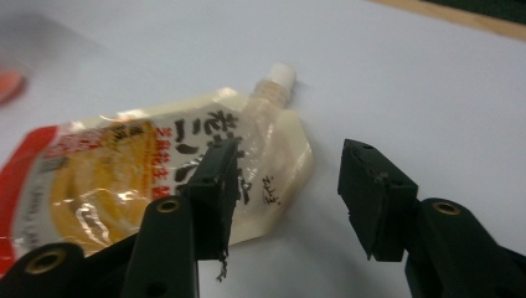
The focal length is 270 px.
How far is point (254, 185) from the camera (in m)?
0.127
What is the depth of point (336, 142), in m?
0.150
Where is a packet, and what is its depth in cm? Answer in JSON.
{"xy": [89, 168], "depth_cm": 13.1}
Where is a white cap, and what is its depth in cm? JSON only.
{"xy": [282, 73], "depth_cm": 15.6}
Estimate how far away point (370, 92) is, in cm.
16.7
